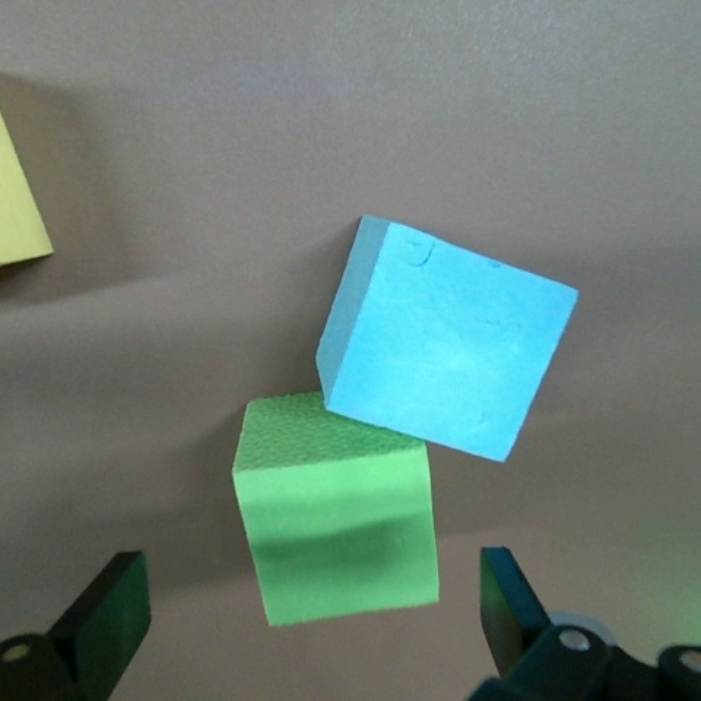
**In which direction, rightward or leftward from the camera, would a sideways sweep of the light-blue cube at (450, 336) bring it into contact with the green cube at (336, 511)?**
Leftward

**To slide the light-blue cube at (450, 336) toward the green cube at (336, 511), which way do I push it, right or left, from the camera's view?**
Left

